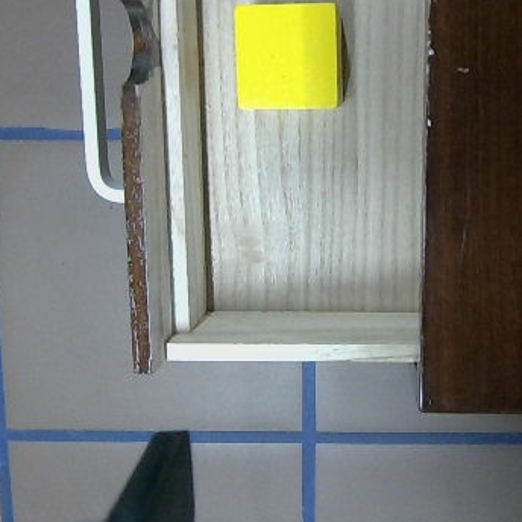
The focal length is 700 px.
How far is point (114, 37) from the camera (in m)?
0.507
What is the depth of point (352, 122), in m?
0.390
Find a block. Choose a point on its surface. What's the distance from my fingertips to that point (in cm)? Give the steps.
Where the fingertips would meet: pixel (401, 443), depth ≈ 16.0 cm
Block: pixel (287, 43), depth ≈ 33.6 cm
Forward = object depth − fingertip depth = 33.6 − 16.0 = 17.6 cm
Right of the fingertips ≈ -4.1 cm
Down from the fingertips ≈ -12.8 cm
Straight-line distance = √(forward² + right² + down²) = √(17.6² + (-4.1)² + (-12.8)²) = 22.1 cm
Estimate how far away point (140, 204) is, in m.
0.321
